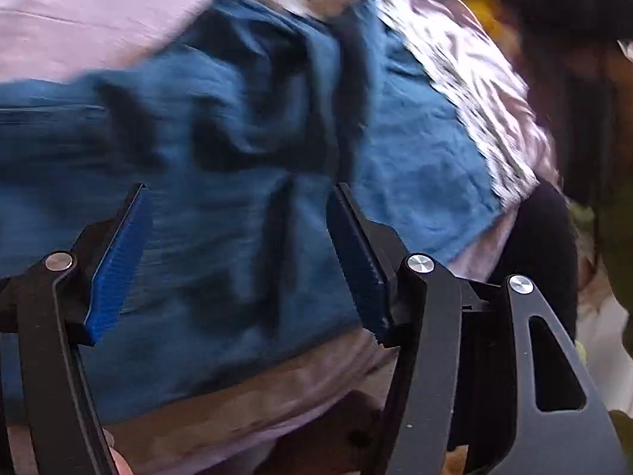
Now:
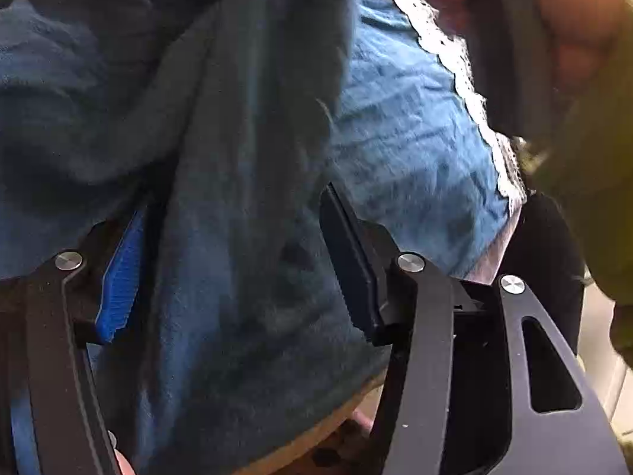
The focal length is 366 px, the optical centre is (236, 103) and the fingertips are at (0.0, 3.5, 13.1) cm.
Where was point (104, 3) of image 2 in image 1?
[247, 57]
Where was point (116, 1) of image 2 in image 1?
[249, 56]
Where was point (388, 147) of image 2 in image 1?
[406, 151]
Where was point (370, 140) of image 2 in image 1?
[395, 147]
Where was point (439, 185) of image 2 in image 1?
[442, 177]
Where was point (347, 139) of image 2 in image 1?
[380, 144]
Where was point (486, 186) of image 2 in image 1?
[481, 185]
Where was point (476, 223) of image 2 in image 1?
[473, 210]
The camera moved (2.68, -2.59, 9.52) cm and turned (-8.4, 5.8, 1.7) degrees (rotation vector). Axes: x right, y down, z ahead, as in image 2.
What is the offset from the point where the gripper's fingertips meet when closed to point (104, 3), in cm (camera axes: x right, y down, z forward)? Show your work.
Match in image 1: (247, 57)
Lens distortion: too large to triangulate
Depth by eye ~ 11.7 cm
Right of the camera ~ -4.6 cm
Down from the camera ~ -3.4 cm
From the fingertips = (right, down, depth) - fingertips = (-4.6, -3.4, 11.7) - (0.0, 3.5, 13.1) = (-4.6, -6.9, -1.4) cm
Is that point where the fingertips would close? no
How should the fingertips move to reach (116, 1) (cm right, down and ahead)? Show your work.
Match in image 1: (249, 56)
Lens distortion: too large to triangulate
Depth by eye ~ 11.9 cm
Right of the camera ~ -4.2 cm
Down from the camera ~ -3.6 cm
From the fingertips = (right, down, depth) - fingertips = (-4.2, -3.6, 11.9) - (0.0, 3.5, 13.1) = (-4.2, -7.1, -1.2) cm
Is that point where the fingertips would close? no
